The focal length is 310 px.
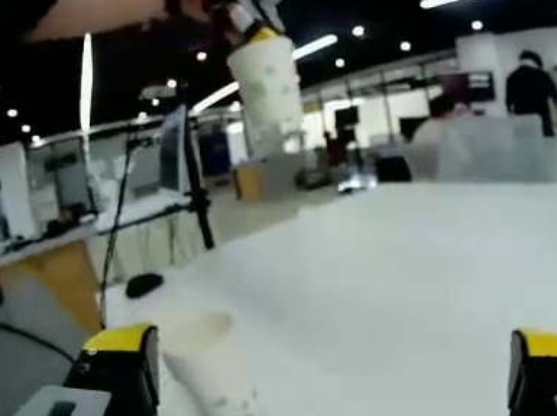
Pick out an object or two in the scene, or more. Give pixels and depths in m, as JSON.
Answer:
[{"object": "table", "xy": [388, 337], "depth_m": 0.326}]

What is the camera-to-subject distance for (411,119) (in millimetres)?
4749

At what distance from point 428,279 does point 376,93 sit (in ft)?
18.782

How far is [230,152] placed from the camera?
544.3 centimetres

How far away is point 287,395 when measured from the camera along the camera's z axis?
0.272 metres

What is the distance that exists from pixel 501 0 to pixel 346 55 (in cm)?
314.1

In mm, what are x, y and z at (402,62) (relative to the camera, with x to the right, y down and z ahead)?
(2296, -2803, 5049)

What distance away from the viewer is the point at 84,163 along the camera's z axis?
17.513 ft

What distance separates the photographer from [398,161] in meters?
4.206

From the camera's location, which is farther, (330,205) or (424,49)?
(424,49)

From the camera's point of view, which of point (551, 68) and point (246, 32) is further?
point (551, 68)

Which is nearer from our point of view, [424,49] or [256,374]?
[256,374]

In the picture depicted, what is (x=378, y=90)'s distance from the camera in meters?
5.380

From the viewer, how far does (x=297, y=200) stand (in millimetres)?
5316

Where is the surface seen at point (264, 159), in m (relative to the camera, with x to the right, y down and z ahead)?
(-0.276, -0.890, 5.641)

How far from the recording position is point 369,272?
1.688 feet

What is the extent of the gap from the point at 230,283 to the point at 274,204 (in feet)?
15.723

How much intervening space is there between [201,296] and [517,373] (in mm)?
543
